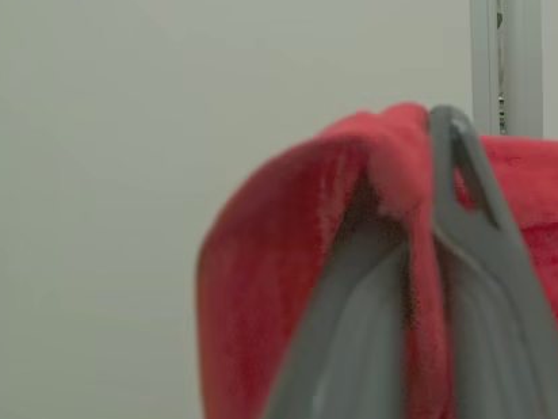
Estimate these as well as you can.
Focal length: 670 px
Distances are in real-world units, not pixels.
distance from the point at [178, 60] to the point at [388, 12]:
19.6 centimetres.
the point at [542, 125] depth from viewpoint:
65.4 centimetres.
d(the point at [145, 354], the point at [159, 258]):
8.1 centimetres.
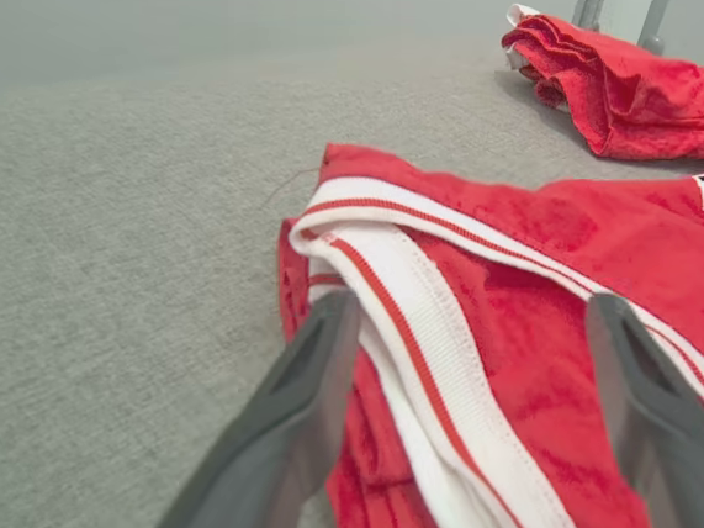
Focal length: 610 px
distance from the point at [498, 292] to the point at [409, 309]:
3.6 centimetres.
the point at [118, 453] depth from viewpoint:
16.1 centimetres.
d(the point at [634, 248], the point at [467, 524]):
11.7 centimetres.
